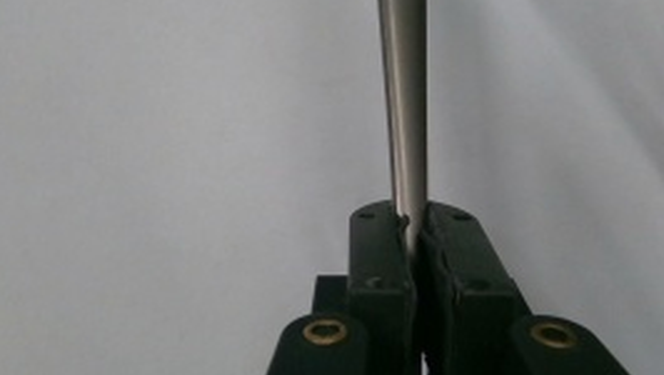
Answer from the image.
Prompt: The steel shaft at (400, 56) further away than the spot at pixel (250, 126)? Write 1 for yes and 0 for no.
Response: 0

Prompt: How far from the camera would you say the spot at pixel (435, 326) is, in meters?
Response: 0.080 m.

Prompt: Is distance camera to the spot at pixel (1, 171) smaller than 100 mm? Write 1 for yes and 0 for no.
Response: 0

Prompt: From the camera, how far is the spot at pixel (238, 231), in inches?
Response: 6.0 in.

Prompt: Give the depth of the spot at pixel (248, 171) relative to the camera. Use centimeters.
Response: 15.8 cm.

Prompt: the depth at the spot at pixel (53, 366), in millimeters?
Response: 145 mm.

